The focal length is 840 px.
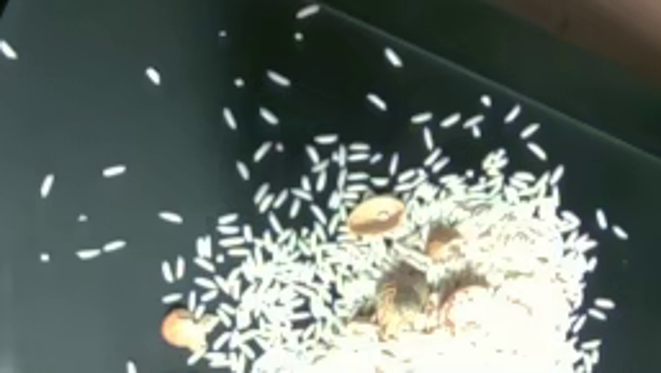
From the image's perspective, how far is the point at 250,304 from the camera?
25.0 cm

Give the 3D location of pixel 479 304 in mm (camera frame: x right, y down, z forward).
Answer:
(45, 36, 258)

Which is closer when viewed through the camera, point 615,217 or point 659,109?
point 659,109

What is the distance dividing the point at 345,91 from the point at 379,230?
4.3 centimetres

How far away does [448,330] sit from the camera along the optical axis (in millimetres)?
256

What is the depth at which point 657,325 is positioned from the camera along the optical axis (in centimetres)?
27.3

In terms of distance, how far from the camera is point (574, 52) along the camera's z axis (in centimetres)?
23.3

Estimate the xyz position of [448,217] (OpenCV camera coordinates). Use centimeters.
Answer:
(3.6, 0.9, 25.8)

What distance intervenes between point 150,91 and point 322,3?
0.189 feet

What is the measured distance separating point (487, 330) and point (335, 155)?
7.1 cm

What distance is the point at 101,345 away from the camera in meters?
0.244

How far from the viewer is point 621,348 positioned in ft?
0.889

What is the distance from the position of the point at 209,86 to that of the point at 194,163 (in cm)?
2.3

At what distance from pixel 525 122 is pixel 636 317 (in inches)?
2.88

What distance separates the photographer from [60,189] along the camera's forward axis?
0.241 metres

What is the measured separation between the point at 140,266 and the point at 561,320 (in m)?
0.132

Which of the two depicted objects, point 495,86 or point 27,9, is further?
point 495,86

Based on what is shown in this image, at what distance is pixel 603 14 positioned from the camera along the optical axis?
26.7 centimetres

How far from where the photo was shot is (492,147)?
0.261m

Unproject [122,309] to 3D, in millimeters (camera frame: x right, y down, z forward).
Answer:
(-61, 36, 245)
